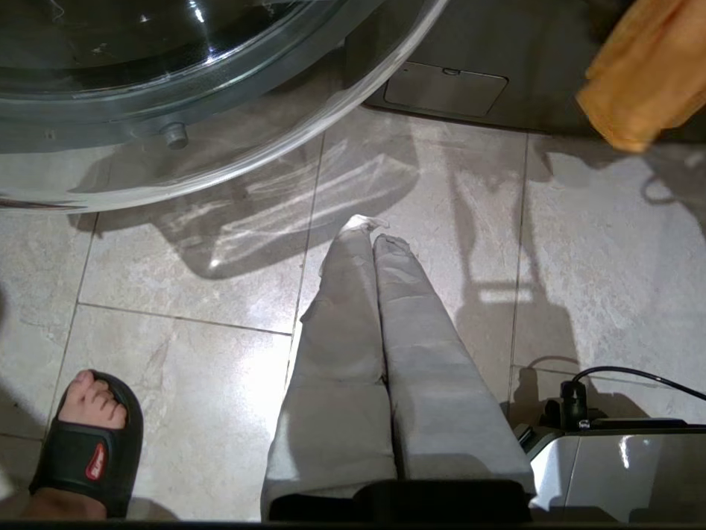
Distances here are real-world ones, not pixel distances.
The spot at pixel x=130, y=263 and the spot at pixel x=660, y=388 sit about 83.6 cm from each other.
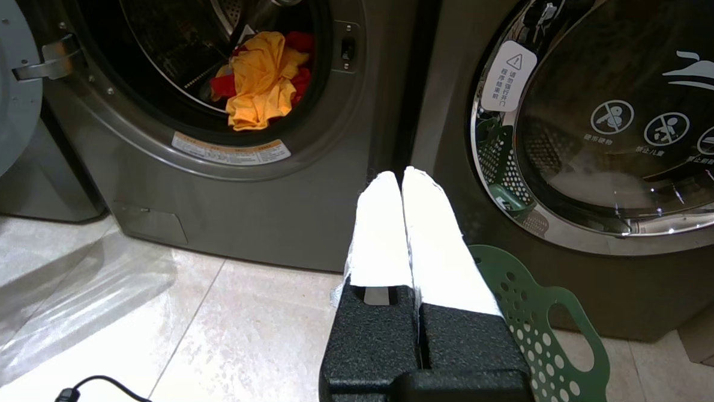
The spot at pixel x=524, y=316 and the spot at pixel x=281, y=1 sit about 99.2 cm from each other.
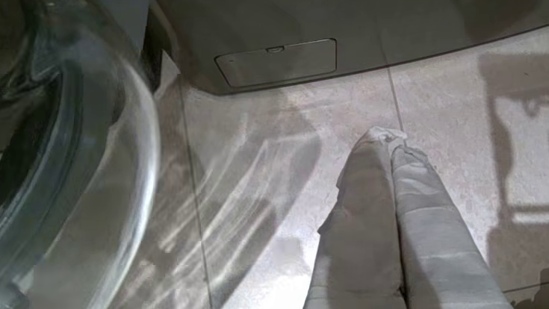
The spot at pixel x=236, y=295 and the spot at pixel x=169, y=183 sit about 20.1 cm from each other.
